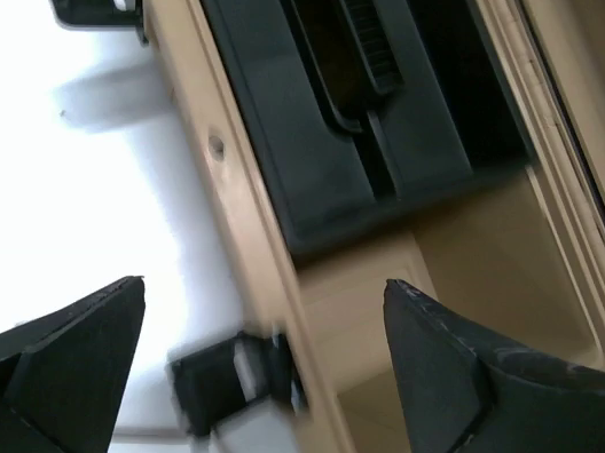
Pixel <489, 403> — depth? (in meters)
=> 0.075m
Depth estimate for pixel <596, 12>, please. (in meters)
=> 0.317m
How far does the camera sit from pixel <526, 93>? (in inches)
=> 13.0in
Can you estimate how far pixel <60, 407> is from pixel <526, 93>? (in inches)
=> 13.6in
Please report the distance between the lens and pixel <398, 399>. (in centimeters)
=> 33.9cm
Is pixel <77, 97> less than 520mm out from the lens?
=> yes
